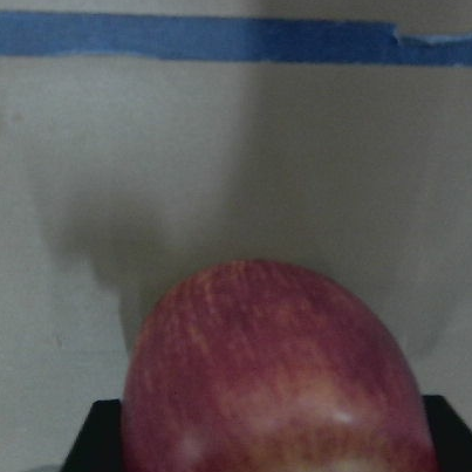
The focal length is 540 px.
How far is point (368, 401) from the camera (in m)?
0.118
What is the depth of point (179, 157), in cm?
14.7
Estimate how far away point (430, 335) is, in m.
0.173
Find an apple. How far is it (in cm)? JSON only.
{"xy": [274, 382], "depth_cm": 11.8}
